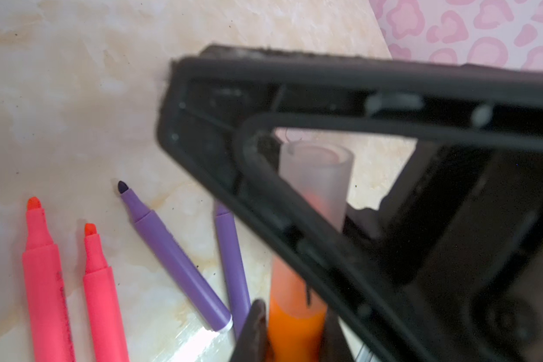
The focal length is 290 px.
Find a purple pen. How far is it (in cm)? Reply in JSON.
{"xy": [156, 235], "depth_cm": 19.4}
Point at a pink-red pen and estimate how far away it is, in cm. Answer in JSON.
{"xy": [98, 281], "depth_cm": 16.6}
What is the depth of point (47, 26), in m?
0.193
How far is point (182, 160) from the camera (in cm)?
5.0
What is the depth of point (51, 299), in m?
0.150
